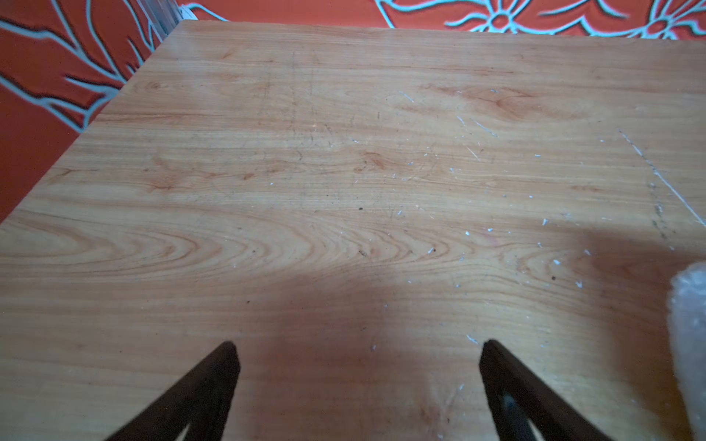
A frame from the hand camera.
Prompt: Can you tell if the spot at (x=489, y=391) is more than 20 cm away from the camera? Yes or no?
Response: No.

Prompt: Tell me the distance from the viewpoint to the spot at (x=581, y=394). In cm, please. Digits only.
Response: 13.5

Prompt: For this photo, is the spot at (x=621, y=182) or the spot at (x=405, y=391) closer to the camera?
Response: spot at (x=405, y=391)

